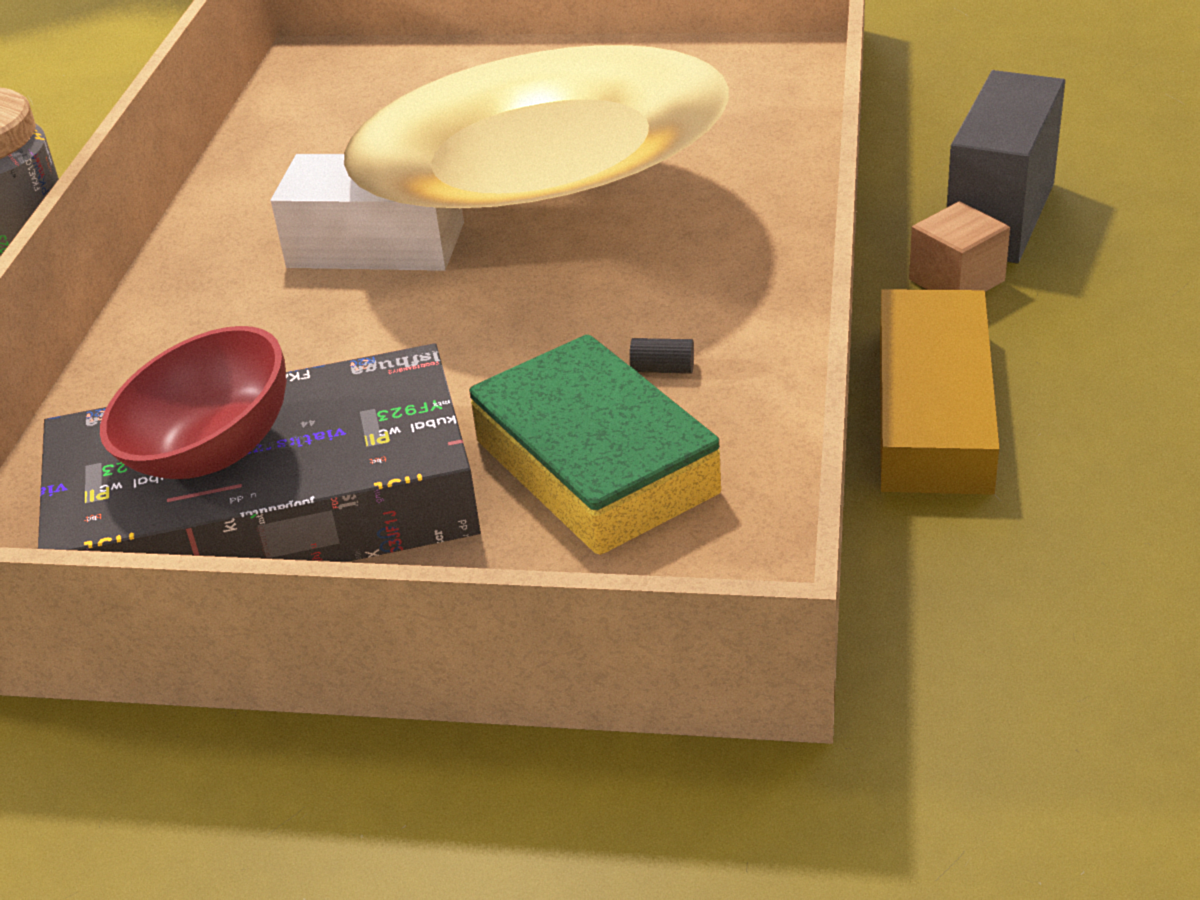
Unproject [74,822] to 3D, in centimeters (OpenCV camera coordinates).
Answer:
(-19.5, 13.8, 62.2)

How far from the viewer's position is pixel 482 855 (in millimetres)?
597

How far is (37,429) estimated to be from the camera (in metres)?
0.808

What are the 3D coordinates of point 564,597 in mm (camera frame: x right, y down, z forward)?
(-13, 52, 595)

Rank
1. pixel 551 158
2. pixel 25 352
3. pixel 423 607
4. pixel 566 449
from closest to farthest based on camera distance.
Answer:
pixel 423 607 → pixel 566 449 → pixel 25 352 → pixel 551 158

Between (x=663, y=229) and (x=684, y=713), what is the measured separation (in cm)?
35.6

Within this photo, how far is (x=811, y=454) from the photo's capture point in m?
0.751

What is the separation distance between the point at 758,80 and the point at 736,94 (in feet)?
0.072

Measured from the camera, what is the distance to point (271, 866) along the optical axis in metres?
0.600

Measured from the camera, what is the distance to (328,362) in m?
0.833

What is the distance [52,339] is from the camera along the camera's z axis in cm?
83.3

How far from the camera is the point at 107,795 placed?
0.631 m

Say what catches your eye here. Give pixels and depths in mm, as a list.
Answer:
- cube [958, 250]: 816 mm

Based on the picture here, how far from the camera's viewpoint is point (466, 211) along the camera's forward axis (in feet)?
3.073

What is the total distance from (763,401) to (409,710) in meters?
0.237

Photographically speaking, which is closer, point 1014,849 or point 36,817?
point 1014,849

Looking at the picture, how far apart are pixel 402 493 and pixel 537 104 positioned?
315mm

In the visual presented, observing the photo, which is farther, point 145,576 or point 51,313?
point 51,313
